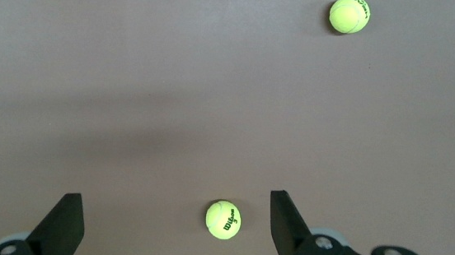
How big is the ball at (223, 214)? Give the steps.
Physical size ≈ 7.1 cm
Edges: (223, 200), (223, 239)
Apparent size = 239 - 200 = 39 px
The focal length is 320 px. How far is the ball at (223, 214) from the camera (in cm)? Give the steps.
Depth = focal length * physical size / apparent size = 320 * 7.1 / 39 = 58.3 cm
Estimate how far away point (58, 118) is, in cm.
62.4
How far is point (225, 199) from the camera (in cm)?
65.3
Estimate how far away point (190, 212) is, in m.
0.655
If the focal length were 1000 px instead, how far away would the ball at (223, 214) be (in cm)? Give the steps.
Depth = focal length * physical size / apparent size = 1000 * 7.1 / 39 = 182.1 cm
